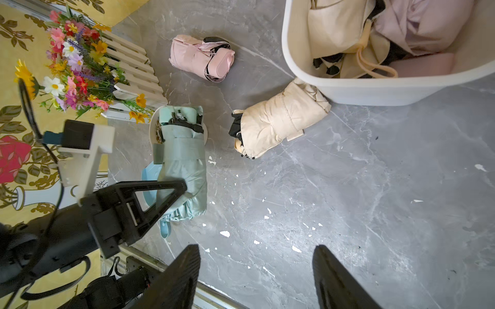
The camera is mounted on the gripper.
Q1. What advance is still needed to bring the fingertips level with the white storage box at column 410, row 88? Tell me briefly.
A1. Estimated 7.3 cm.

Q2. how much sideways and how much vertical for the gripper to target the white storage box
Tell me briefly.
A2. Move the gripper 11.4 cm right and 7.2 cm up.

